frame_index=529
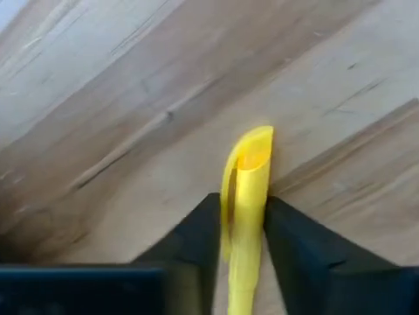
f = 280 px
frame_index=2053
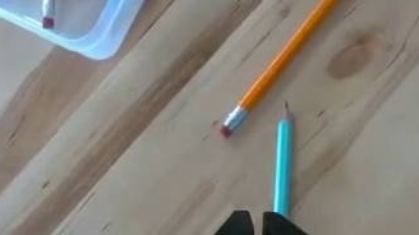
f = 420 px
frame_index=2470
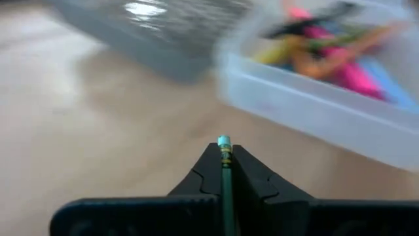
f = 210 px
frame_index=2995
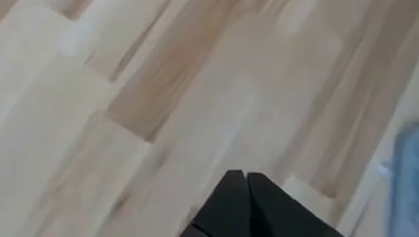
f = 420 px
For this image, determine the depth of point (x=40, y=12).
roughly 29.3 cm
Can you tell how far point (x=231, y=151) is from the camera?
roughly 27.8 cm
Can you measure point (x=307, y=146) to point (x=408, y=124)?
roughly 7.4 cm
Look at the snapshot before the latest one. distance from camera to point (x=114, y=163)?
roughly 9.2 cm
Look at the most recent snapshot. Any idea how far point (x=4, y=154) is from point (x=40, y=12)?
roughly 10.0 cm
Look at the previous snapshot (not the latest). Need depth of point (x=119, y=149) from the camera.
roughly 9.6 cm
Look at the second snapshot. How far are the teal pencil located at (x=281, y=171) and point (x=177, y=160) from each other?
roughly 6.3 cm
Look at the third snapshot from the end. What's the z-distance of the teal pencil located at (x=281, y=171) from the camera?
roughly 23.1 cm
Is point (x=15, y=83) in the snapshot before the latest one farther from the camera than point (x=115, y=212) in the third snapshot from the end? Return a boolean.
false
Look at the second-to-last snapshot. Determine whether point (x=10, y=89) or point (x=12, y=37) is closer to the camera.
point (x=10, y=89)
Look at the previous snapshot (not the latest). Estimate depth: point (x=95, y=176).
roughly 8.7 cm
